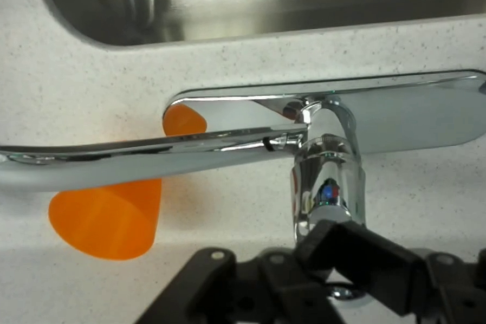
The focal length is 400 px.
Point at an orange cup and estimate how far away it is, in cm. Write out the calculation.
Position in the image: (108, 221)
Edge pixels: (55, 231), (158, 217)
Apparent span = √((158 − 55)² + (231 − 217)²) = 104 px
Physical span ≈ 7.8 cm
Distance from the camera = focal length × physical span / apparent span = 400 × 7.8 / 104 = 30.0 cm
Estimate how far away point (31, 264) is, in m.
0.454
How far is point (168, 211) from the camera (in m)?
0.394
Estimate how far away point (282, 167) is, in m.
0.349
